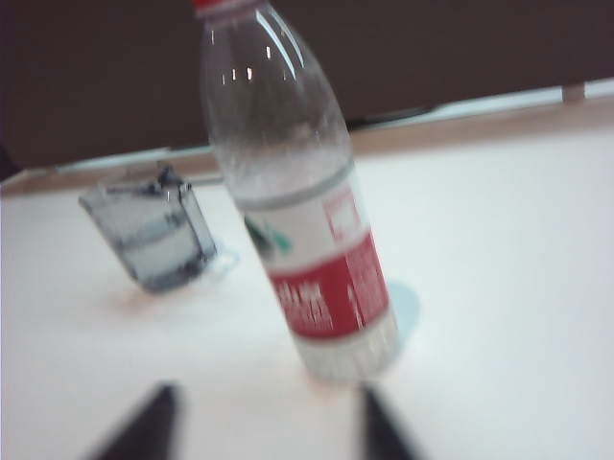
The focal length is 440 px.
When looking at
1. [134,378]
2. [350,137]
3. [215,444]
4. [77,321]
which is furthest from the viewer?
[350,137]

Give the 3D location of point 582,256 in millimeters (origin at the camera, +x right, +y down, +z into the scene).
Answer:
(182, 19, 296)

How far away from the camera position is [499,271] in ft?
1.002

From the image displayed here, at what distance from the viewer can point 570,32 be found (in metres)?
0.479

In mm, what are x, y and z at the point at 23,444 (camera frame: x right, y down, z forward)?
(-194, 145, 291)

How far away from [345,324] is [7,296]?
454 mm

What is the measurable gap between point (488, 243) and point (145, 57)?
62.1cm

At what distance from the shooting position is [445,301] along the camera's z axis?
0.295 m

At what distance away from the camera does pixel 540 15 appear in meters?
0.479

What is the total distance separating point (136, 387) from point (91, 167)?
2.513 feet

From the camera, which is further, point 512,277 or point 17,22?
point 17,22

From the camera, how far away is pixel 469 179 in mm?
430

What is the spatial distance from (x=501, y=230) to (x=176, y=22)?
1.830 feet

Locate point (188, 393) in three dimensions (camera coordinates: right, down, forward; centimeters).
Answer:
(-8.2, 10.9, 29.0)

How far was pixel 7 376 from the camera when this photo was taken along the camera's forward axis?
36.5 centimetres

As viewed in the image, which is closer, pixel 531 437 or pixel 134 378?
pixel 531 437

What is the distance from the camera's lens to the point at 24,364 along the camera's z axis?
1.222ft

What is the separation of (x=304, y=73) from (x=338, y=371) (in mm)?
167

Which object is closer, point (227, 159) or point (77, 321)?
point (227, 159)

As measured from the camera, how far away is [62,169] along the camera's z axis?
1.009 meters

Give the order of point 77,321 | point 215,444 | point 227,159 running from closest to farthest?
point 227,159 < point 215,444 < point 77,321

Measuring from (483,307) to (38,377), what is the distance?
344mm

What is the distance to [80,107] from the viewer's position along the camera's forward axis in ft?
2.721
